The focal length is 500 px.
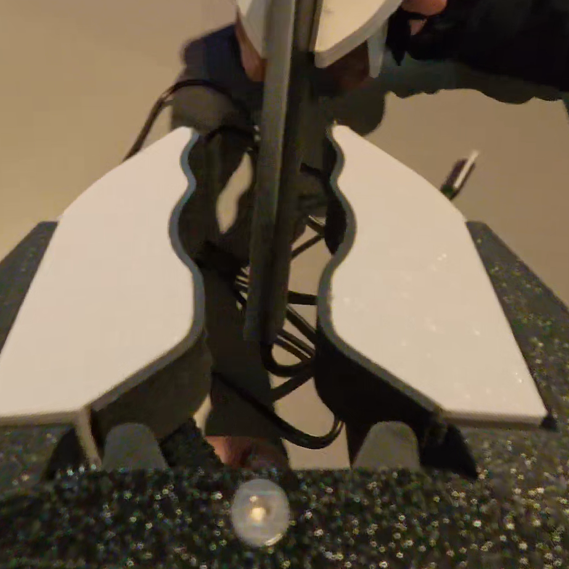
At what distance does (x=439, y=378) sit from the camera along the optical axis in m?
0.073

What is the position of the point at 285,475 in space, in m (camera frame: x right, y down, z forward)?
(0.000, 0.019, 0.059)

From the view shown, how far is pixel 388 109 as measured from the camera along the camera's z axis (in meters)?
0.300

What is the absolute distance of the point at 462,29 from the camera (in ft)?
1.042

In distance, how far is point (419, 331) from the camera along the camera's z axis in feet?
0.256

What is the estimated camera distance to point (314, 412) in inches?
8.17

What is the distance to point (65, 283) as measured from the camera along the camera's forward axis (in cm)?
8.1

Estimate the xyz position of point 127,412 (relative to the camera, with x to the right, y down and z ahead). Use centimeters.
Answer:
(-2.1, 1.5, 7.0)

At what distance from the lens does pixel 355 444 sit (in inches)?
8.10

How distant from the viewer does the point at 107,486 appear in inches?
2.25

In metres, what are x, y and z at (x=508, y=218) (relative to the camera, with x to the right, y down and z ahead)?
(0.134, -0.043, 0.301)

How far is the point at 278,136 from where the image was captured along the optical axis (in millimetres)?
130
